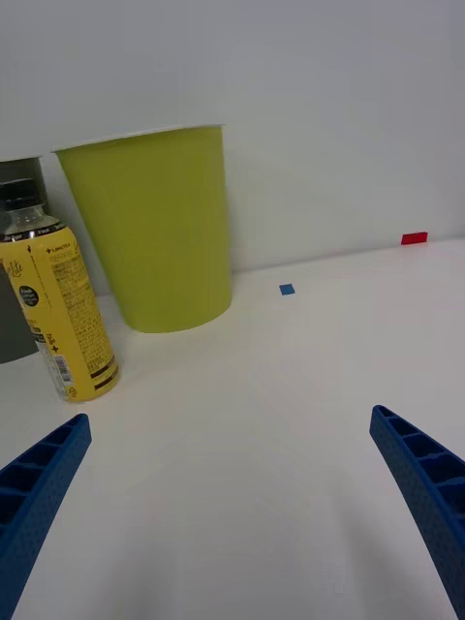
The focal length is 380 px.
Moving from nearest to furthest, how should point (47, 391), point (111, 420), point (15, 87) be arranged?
point (111, 420)
point (47, 391)
point (15, 87)

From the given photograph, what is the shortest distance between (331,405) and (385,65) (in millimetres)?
484

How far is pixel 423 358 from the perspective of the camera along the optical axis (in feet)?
1.154

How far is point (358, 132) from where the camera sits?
55.7cm

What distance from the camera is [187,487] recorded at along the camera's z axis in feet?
0.860

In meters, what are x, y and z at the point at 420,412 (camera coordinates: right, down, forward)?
(0.147, 0.079, 0.292)

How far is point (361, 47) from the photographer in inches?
20.05

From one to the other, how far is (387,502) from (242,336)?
24.4 cm

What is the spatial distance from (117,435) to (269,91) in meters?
0.482

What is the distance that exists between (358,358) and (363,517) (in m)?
0.169

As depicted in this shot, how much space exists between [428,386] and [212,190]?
11.79 inches

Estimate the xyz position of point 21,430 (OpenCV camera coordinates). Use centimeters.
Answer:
(-19.2, 11.0, 34.6)

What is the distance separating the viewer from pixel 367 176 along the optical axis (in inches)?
23.13

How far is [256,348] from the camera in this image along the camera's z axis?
1.357ft

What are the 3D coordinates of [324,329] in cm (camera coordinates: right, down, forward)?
(10.5, 2.1, 42.9)

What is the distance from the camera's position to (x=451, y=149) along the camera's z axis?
0.579 m

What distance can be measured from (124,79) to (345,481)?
1.769 feet

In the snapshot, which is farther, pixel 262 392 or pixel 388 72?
pixel 388 72

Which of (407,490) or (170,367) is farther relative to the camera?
(170,367)

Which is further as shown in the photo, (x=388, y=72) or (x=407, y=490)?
(x=388, y=72)

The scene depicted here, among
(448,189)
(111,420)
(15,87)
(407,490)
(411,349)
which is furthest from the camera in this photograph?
(448,189)

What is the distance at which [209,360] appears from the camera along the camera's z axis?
1.331 feet

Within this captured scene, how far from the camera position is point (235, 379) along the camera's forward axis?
0.369 m
